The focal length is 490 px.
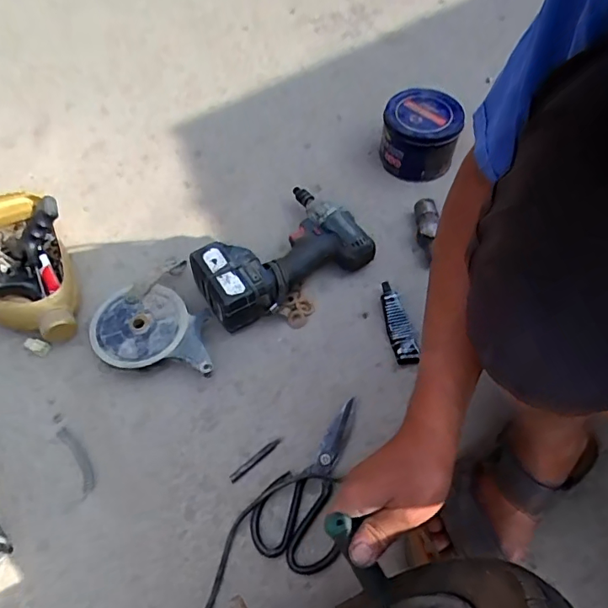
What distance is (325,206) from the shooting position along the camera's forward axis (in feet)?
2.263

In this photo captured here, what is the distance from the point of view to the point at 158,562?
1.708 ft

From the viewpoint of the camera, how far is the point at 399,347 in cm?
64.7

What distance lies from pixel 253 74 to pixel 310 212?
31.4 centimetres

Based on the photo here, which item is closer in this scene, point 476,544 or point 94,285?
point 476,544

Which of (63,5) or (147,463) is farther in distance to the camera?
(63,5)

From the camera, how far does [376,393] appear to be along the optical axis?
61.8cm

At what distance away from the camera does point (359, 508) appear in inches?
15.67

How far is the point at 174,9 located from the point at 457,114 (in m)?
0.470

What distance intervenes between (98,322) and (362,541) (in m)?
0.421

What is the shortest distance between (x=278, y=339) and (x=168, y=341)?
0.459 ft

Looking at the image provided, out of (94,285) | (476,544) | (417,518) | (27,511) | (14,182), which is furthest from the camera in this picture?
(14,182)

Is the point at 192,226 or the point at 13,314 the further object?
the point at 192,226

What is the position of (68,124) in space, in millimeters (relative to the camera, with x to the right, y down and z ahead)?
(-360, -275, 756)

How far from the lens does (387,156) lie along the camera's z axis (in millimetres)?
759

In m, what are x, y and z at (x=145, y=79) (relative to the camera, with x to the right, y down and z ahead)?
(-0.250, -0.353, 0.778)

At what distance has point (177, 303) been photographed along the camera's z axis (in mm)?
648

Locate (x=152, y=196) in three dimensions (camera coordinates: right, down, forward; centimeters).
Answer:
(-22.9, -16.2, 74.8)

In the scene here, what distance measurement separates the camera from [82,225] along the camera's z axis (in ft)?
2.376

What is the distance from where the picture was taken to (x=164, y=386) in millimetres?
619

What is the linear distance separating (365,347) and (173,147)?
43.4cm

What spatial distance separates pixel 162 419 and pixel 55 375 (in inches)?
6.21

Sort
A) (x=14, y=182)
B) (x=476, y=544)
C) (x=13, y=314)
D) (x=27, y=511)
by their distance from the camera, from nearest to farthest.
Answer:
1. (x=476, y=544)
2. (x=27, y=511)
3. (x=13, y=314)
4. (x=14, y=182)
